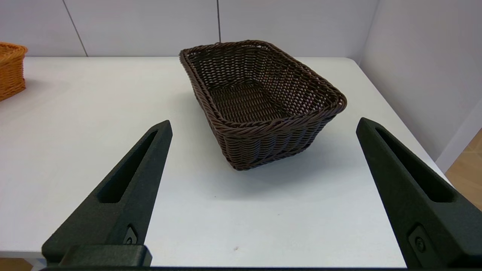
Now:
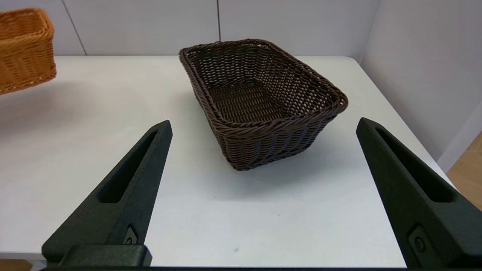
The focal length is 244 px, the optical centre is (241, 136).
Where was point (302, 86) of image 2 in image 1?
[302, 87]
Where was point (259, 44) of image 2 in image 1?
[258, 45]
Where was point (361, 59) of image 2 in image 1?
[360, 60]
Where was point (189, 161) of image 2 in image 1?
[189, 161]
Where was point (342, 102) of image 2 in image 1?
[340, 102]
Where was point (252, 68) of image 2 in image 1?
[252, 69]
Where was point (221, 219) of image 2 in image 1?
[221, 218]
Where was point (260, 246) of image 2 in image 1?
[259, 245]
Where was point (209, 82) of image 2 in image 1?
[209, 83]
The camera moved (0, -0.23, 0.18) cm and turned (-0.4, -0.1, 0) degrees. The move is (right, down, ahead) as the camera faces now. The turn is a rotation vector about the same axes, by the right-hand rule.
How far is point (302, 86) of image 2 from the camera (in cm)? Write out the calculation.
In image 1: (302, 87)
Lens distortion: small
With the camera's turn undone = (302, 87) rotated by (0.4, 0.1, 0) degrees = (303, 85)
Disparity in x = 303 - 302 = 1 px, too small to triangulate
Estimated depth ≈ 40.7 cm
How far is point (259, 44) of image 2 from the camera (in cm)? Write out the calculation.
In image 1: (258, 45)
Lens distortion: small
With the camera's turn undone = (258, 45) rotated by (0.4, 0.1, 0) degrees = (258, 43)
Disparity in x = 258 - 259 = -1 px, too small to triangulate
Estimated depth ≈ 50.2 cm
